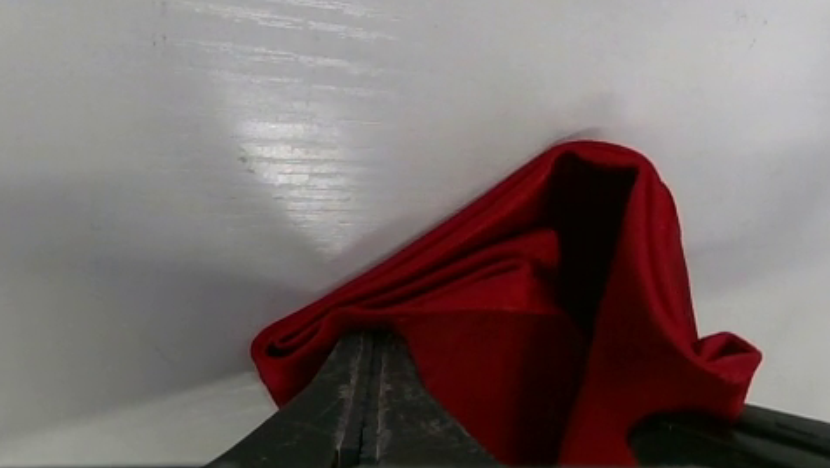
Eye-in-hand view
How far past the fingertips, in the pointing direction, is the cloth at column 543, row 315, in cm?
approximately 1.0 centimetres
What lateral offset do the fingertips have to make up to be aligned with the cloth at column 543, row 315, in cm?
right 3.9 centimetres
